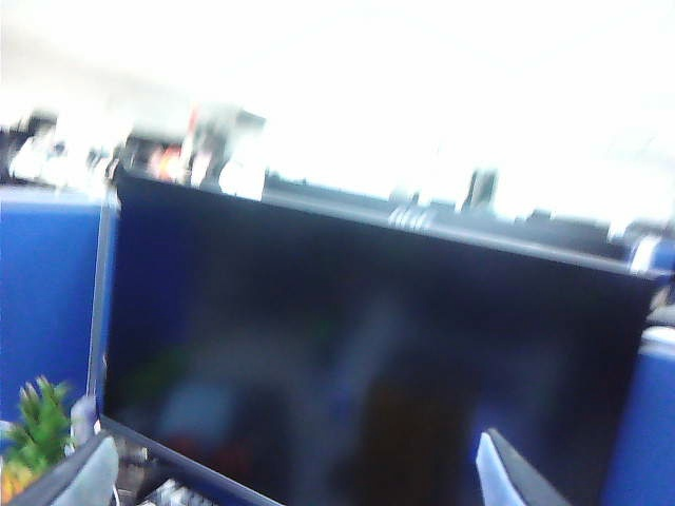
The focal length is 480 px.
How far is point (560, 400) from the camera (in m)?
0.435
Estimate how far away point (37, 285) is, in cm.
75.3
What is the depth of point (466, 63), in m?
2.169
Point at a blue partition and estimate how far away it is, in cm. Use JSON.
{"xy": [47, 296], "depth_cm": 77.1}
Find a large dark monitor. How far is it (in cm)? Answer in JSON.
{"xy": [369, 357], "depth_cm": 50.8}
